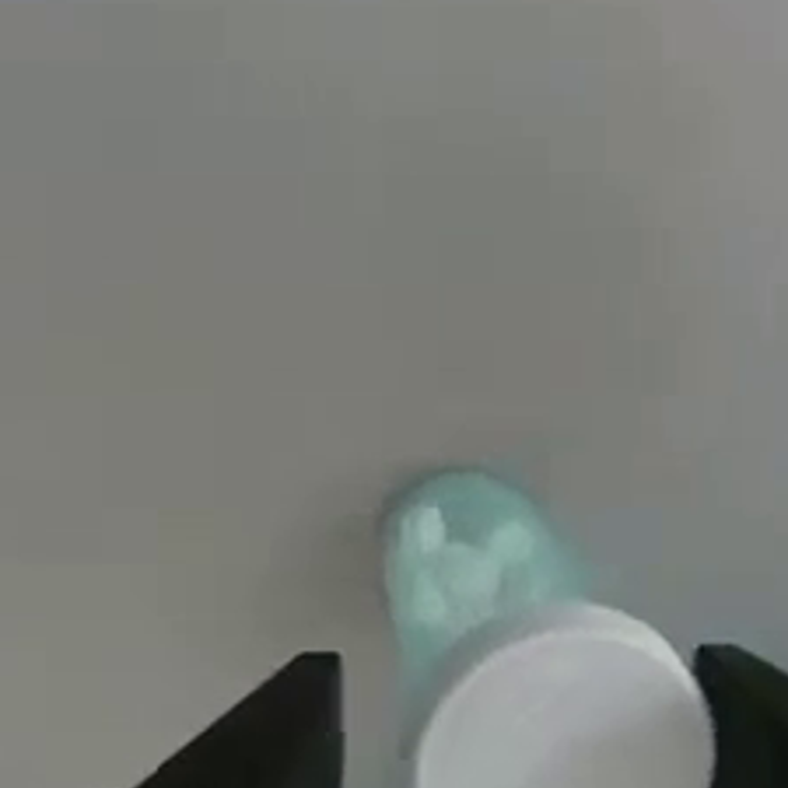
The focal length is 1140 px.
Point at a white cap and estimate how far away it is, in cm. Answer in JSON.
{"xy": [565, 751], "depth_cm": 8.8}
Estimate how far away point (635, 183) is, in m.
0.136
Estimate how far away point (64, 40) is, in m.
0.124
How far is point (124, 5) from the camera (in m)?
0.123
